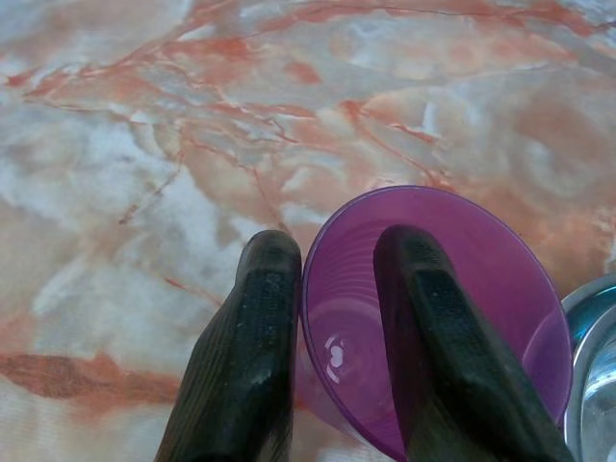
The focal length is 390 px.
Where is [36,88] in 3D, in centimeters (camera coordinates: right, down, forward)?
(-16.5, -8.8, 23.7)

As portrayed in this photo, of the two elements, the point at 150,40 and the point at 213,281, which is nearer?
the point at 213,281

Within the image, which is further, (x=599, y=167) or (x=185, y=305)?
(x=599, y=167)

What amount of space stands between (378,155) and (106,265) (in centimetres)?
15.9

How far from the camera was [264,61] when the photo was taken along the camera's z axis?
0.889 feet

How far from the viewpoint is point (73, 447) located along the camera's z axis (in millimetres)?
145

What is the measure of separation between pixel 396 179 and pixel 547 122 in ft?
0.427

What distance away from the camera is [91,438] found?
14.7 centimetres

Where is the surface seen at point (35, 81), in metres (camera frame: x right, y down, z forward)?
(-0.168, -0.094, 0.239)

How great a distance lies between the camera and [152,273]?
182 mm

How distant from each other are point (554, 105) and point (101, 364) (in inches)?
12.74

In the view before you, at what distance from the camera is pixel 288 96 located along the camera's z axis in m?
0.254

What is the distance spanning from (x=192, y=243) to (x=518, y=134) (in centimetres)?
21.9

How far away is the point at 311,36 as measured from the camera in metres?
0.292

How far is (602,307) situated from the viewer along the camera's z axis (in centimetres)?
15.4

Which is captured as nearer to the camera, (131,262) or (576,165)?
(131,262)

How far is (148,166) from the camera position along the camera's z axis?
214 millimetres
